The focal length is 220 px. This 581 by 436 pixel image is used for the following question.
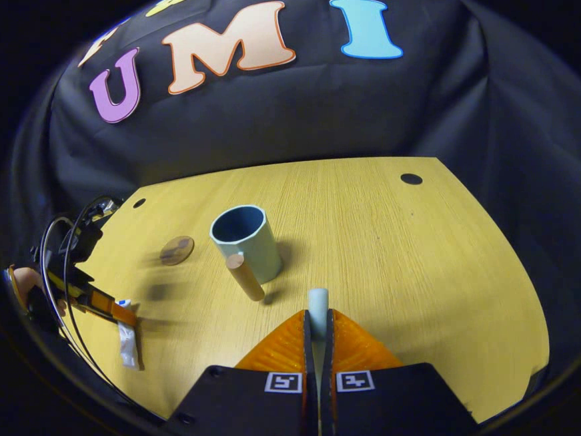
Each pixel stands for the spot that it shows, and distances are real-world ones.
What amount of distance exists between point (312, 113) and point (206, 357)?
647 mm

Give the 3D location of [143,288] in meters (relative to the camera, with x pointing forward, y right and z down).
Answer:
(0.324, -0.293, 0.148)

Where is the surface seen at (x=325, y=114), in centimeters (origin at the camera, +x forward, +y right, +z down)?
(52.9, 8.7, -32.8)

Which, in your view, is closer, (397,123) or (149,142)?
(397,123)

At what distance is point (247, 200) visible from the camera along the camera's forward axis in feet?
1.65

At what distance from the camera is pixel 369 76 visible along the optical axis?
1.406 feet

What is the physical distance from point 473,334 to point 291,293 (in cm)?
26.4

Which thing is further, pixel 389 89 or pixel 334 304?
pixel 389 89

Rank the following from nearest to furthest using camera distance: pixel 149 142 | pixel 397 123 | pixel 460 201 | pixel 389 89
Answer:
pixel 460 201
pixel 389 89
pixel 397 123
pixel 149 142

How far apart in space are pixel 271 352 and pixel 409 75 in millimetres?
699

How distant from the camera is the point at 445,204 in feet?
1.17

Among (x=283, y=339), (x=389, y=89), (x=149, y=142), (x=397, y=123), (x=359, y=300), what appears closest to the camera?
(x=283, y=339)

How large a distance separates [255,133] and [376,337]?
0.62 meters

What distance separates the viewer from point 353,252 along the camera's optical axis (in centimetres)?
31.7

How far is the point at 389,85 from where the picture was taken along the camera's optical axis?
1.430ft

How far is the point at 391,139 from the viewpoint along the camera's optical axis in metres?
0.56

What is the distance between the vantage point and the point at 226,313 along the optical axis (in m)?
0.27

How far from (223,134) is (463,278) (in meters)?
0.70

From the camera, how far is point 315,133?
57.5 centimetres

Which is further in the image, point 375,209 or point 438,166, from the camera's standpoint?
point 438,166

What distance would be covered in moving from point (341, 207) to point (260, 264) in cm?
21.7

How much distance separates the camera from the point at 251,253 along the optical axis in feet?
0.84

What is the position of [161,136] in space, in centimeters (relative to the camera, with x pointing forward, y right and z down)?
(56.6, -43.7, -30.3)
